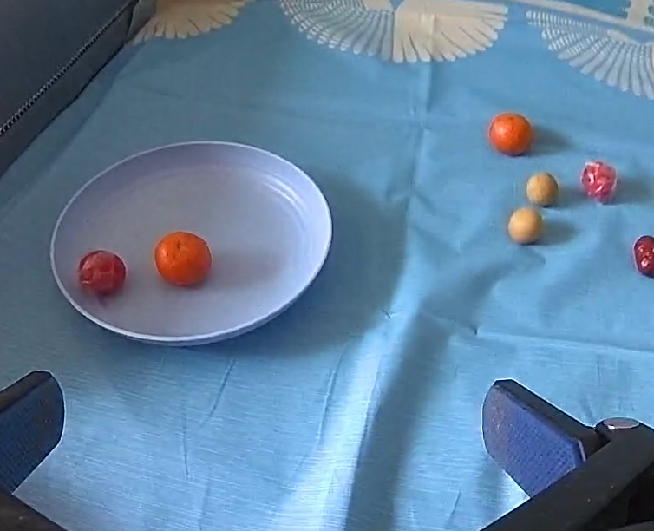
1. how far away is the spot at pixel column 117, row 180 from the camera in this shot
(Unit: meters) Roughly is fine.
Around 0.49 m.
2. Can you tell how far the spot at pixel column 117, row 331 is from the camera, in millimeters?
Its depth is about 383 mm.
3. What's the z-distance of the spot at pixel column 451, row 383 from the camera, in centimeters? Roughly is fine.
Somewhere near 39 cm.
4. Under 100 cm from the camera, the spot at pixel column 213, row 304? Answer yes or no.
yes
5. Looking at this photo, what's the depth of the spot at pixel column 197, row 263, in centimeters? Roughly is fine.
I'd say 43 cm.
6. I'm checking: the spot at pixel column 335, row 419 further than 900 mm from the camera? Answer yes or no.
no
